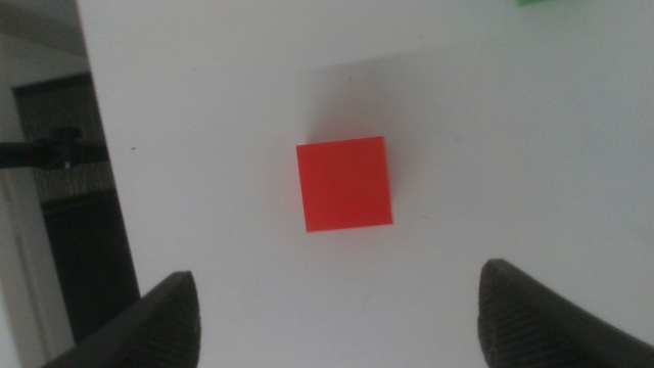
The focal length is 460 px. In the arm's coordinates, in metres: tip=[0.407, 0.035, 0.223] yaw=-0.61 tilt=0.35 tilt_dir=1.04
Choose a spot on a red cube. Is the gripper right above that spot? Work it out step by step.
Red cube: pixel (345, 184)
Where the gripper would land: (344, 226)
Offset right in the picture ≈ 0.002 m
Offset up in the picture ≈ 0.029 m
Picture right, in the arm's axes = (cos(yaw), sin(yaw)) = (cos(-0.61), sin(-0.61)) = (0.820, -0.573)
Picture up, in the arm's axes = (-sin(yaw), cos(yaw)) = (0.573, 0.820)
Move = offset right * picture right + offset up * picture up = 0.002 * (0.820, -0.573) + 0.029 * (0.573, 0.820) = (0.018, 0.023) m
Target = tip + move = (0.407, 0.035) + (0.018, 0.023) = (0.425, 0.058) m
Distance to move = sqrt(0.018^2 + 0.023^2) = 0.029 m
Lined up (within 0.02 m)? 0.029 >= 0.02, so no
